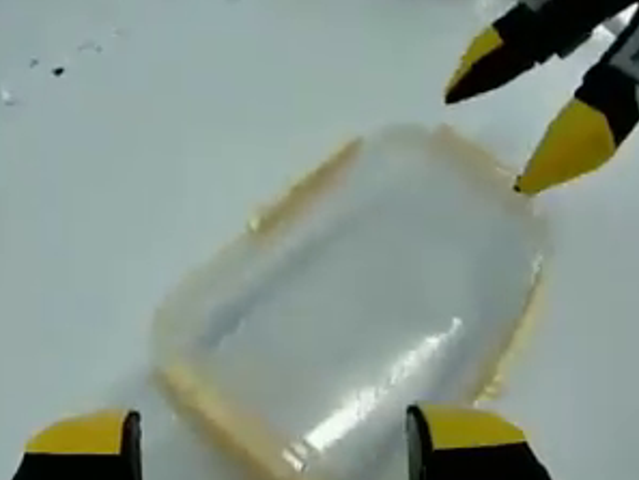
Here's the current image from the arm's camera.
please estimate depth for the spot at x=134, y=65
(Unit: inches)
Looks like 13.4 inches.
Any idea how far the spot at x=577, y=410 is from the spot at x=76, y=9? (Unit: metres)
Close to 0.555 metres.
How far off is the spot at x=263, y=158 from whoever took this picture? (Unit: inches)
It's roughly 11.7 inches from the lens.
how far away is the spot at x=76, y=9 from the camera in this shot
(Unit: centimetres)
Around 38.5 centimetres.
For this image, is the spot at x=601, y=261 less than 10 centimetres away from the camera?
No
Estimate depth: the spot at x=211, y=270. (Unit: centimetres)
Approximately 24.0 centimetres.
